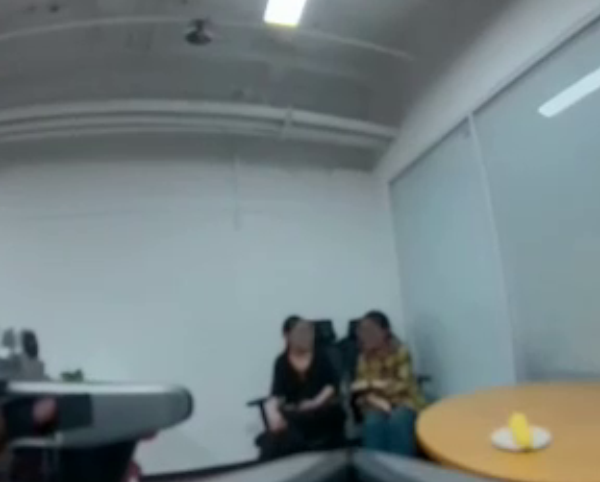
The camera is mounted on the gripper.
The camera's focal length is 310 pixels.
camera to the cob seen at (521,432) distance pls
(Unit: m) Roughly is fine. Answer in JSON.
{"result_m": 0.6}
which is nearer, point (321,305) or point (319,439)
Answer in JSON.
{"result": "point (319,439)"}
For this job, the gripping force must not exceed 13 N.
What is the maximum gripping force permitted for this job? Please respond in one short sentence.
The maximum permitted gripping force is 13 N.
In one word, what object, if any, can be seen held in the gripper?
Nothing
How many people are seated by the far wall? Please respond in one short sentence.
Two people are seated by the far wall.
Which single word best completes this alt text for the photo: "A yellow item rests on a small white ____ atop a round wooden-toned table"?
Plate
